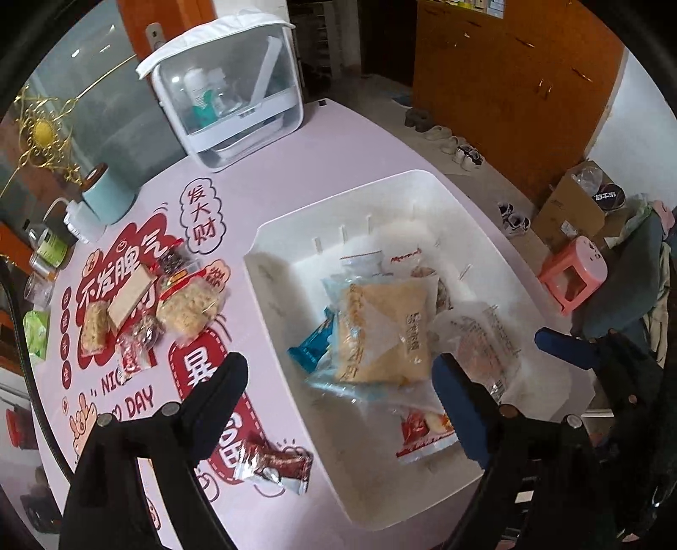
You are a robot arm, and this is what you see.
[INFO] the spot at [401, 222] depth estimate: 0.35 m
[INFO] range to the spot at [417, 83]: 1.47 m
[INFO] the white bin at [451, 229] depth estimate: 0.29 m
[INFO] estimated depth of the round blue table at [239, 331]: not visible
